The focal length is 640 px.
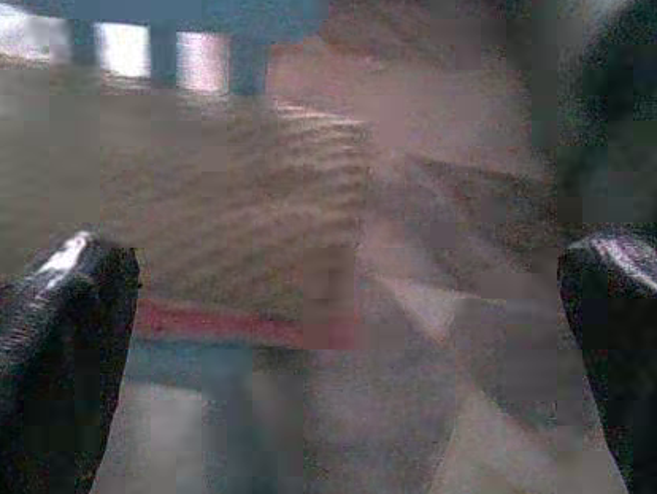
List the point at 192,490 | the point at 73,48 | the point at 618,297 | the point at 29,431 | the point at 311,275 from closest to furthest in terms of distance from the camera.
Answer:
the point at 29,431 < the point at 618,297 < the point at 311,275 < the point at 73,48 < the point at 192,490

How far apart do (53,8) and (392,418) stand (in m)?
0.671

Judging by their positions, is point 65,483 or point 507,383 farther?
point 507,383

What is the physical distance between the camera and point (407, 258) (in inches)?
42.99

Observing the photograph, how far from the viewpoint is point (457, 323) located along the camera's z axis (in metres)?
1.016

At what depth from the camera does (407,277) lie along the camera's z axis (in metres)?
1.067

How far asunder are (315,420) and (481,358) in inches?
10.58

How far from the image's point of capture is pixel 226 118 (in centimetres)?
64.4

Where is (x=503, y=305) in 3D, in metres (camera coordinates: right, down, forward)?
(0.278, 0.093, 1.042)

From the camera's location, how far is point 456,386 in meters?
0.949

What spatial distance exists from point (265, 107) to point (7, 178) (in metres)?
0.261

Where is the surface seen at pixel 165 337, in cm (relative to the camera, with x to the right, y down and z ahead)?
(-14.8, 8.2, 58.3)

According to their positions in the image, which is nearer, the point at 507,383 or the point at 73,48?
the point at 73,48

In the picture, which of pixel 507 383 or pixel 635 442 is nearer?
pixel 635 442

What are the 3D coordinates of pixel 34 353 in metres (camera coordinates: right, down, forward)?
(-0.031, 0.011, 0.066)

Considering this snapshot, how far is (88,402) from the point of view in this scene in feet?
0.270

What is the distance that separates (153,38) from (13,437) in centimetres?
67.4

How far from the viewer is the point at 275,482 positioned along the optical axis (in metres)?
0.849

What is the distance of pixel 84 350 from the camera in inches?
3.15

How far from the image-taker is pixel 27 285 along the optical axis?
7.7 cm

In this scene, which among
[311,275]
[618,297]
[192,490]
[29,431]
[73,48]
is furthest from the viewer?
[192,490]

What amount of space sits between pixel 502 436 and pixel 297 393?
0.288m

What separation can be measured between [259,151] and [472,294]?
1.816 feet
